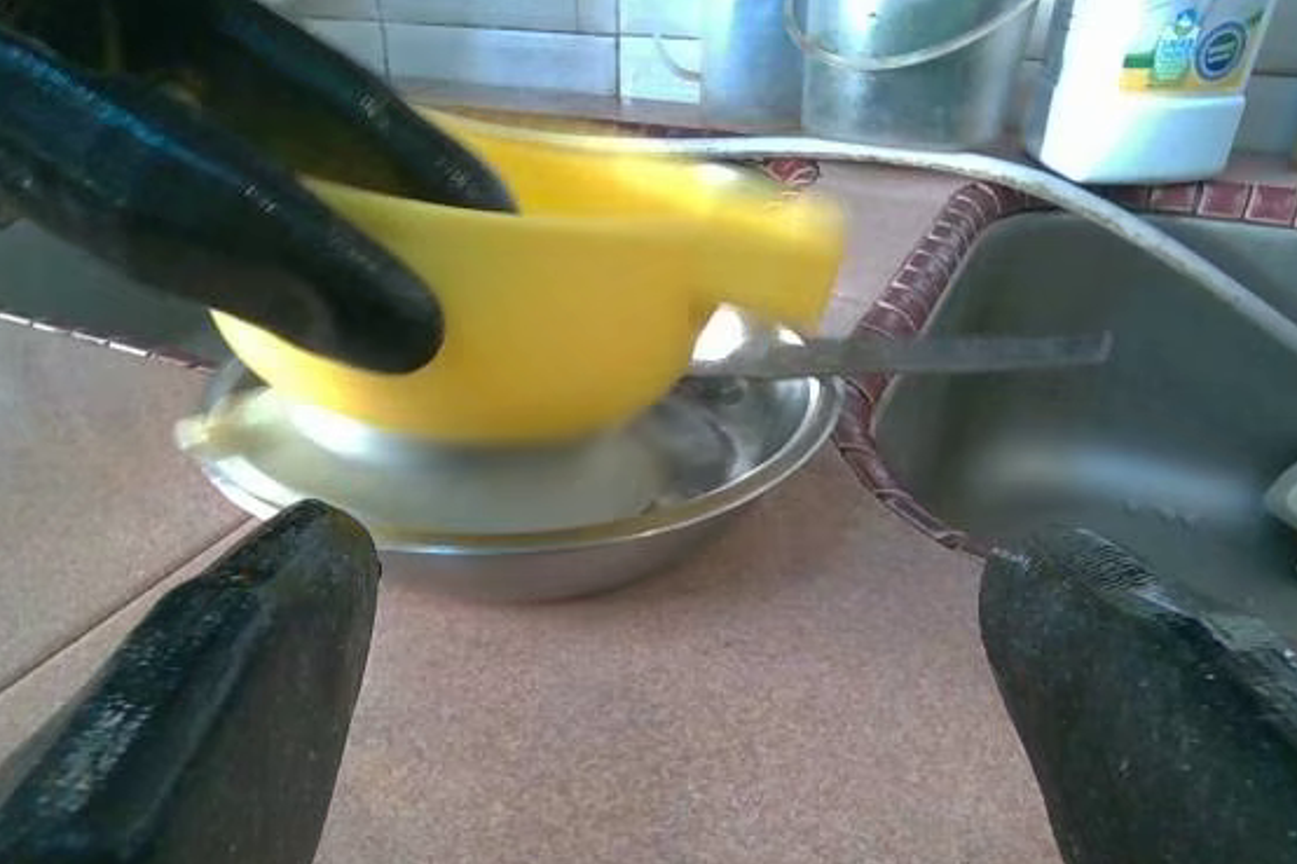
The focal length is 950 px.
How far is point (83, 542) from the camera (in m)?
0.227
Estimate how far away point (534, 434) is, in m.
0.174
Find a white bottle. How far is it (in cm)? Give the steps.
Position in the image: (1153, 50)
Endpoints: (1050, 34), (1245, 85)
Size in pixels = sqrt((1245 - 1050)**2 + (85 - 34)**2) = 202 px
Actual size ~ 8.4 cm
Depth = focal length * actual size / size in pixels = 950 * 8.4 / 202 = 39.5 cm
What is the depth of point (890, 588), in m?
0.202
